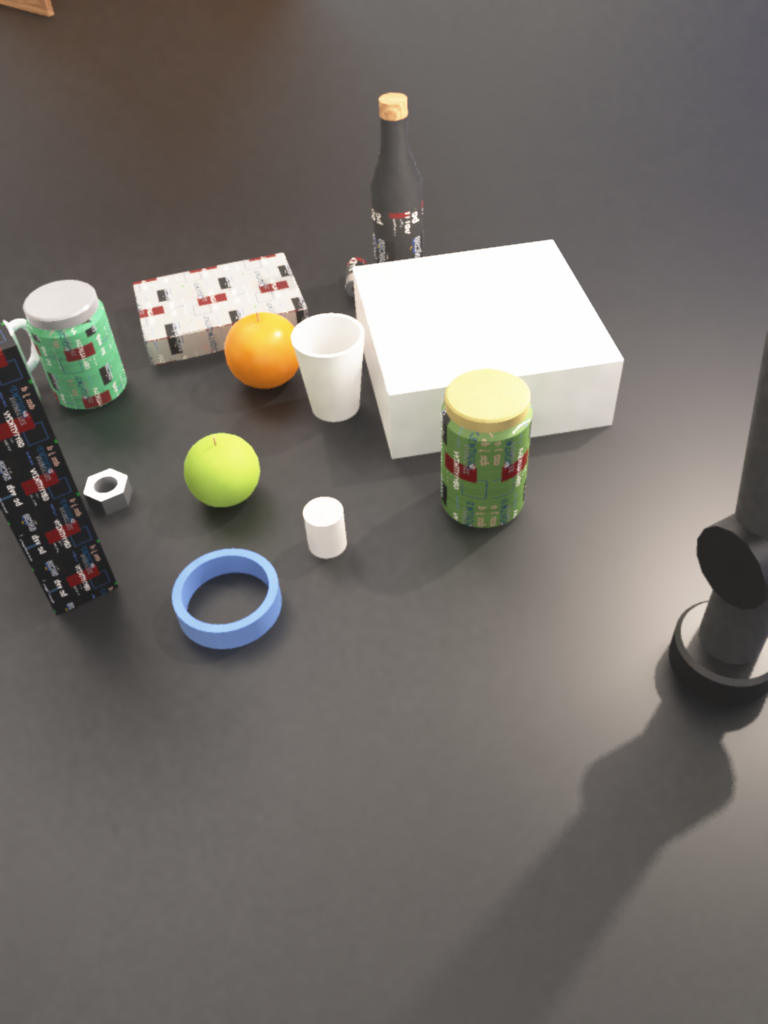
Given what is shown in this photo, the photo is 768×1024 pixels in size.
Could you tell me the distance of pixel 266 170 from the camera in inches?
53.44

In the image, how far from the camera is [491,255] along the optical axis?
100.8 cm

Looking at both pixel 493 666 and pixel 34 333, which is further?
pixel 34 333

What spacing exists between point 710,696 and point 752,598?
0.412 ft

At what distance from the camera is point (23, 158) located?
1.42 m

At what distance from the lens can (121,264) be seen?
119.2cm

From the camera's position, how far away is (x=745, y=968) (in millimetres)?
574

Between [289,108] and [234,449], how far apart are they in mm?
911

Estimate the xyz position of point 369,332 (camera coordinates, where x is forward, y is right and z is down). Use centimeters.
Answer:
(93.4, -1.5, -18.7)

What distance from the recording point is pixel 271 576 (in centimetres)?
78.2

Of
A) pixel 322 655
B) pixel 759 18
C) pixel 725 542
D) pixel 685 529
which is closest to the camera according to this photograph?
pixel 725 542

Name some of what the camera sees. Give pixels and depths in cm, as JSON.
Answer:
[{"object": "nut", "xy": [105, 485], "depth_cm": 89.2}]

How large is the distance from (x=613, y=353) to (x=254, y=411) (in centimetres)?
38.0

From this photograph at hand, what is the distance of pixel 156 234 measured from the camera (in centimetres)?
124.2

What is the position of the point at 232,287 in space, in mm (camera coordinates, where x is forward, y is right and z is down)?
(1080, -182, -270)

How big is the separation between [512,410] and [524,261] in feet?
1.04

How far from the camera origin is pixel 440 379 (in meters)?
0.86

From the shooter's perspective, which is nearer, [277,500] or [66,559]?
[66,559]
